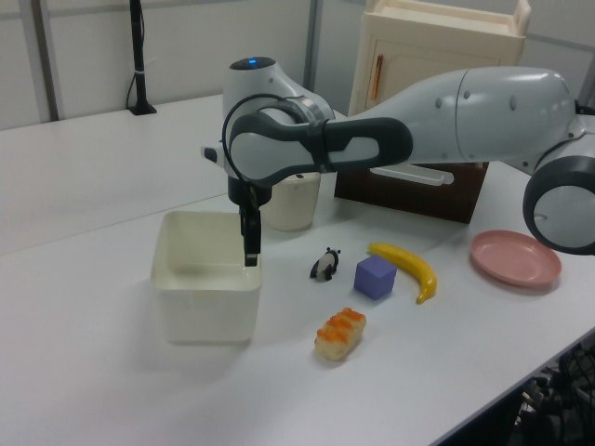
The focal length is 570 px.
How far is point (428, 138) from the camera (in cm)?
65.8
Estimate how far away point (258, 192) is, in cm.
91.9
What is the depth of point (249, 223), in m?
0.92
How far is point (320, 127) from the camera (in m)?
0.69
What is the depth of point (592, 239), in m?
0.56
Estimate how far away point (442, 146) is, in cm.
66.0
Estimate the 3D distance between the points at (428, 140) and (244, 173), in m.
0.24
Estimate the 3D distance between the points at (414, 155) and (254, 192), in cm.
32.3
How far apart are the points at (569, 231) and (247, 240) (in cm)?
50.7
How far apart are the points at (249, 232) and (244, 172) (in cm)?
18.4
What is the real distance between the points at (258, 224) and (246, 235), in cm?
2.7
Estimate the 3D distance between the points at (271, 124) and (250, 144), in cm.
3.7
